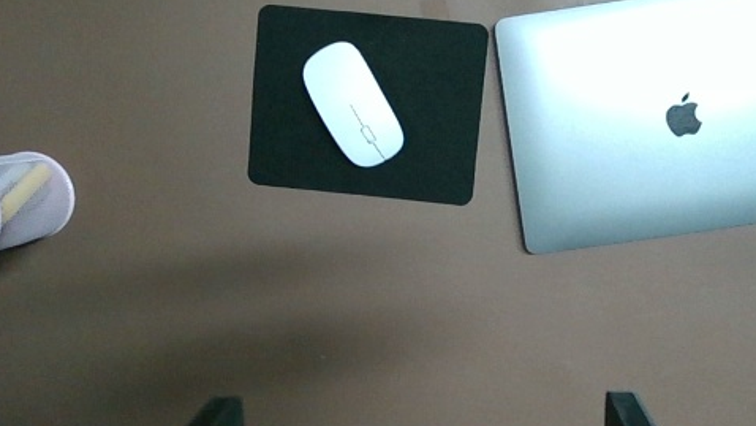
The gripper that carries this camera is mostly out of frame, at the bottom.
Question: Please report the left/right offset of the silver-grey laptop at (x=680, y=113) from the gripper. A rough figure will do.
Answer: right: 20cm

Question: What is the forward (approach-axis) distance from the jaw tips to the silver-grey laptop at (x=680, y=113)? A rough figure will do.
Answer: 38cm

Question: For pointing straight at the silver-grey laptop at (x=680, y=113), is the needed shift up or down in the camera frame?
Answer: up

